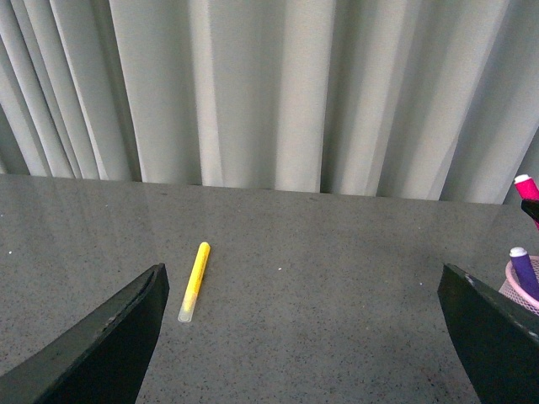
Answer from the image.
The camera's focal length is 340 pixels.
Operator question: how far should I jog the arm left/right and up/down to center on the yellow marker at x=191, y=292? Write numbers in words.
Left by one hundred five millimetres and down by two hundred thirty-one millimetres.

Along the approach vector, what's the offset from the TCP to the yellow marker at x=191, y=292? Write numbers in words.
Two hundred thirty millimetres.

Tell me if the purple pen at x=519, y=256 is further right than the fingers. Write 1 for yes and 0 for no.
1

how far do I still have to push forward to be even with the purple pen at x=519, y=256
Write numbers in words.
One hundred ninety-one millimetres.

